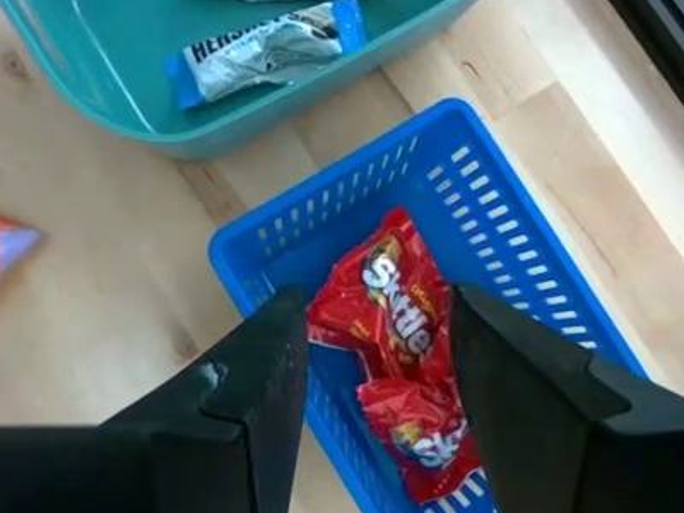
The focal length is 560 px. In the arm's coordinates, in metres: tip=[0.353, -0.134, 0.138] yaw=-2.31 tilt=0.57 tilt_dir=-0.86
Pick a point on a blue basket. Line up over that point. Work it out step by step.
Blue basket: at (548, 259)
Where the gripper would land: (343, 328)
Error right in the picture ~ 0.076 m
Error up in the picture ~ 0.026 m
Picture right, in the arm's axes = (cos(yaw), sin(yaw)) = (cos(-2.31), sin(-2.31)) = (-0.674, -0.739)
Picture up, in the arm's axes = (-sin(yaw), cos(yaw)) = (0.739, -0.674)
Move = error right * picture right + error up * picture up = 0.076 * (-0.674, -0.739) + 0.026 * (0.739, -0.674) = (-0.032, -0.074) m
Target = tip + move = (0.353, -0.134) + (-0.032, -0.074) = (0.321, -0.208) m
Distance to move = sqrt((-0.032)**2 + (-0.074)**2) = 0.081 m
Lined up before the move (within 0.02 m)? 0.081 >= 0.02, so no
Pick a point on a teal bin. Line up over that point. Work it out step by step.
Teal bin: at (88, 52)
Where the gripper would land: (343, 328)
Error right in the picture ~ -0.114 m
Error up in the picture ~ 0.121 m
Picture right, in the arm's axes = (cos(yaw), sin(yaw)) = (cos(-2.31), sin(-2.31)) = (-0.674, -0.739)
Picture up, in the arm's axes = (-sin(yaw), cos(yaw)) = (0.739, -0.674)
Move = error right * picture right + error up * picture up = -0.114 * (-0.674, -0.739) + 0.121 * (0.739, -0.674) = (0.166, 0.003) m
Target = tip + move = (0.353, -0.134) + (0.166, 0.003) = (0.519, -0.131) m
Distance to move = sqrt(0.166**2 + 0.003**2) = 0.166 m
Lined up before the move (within 0.02 m)? 0.166 >= 0.02, so no
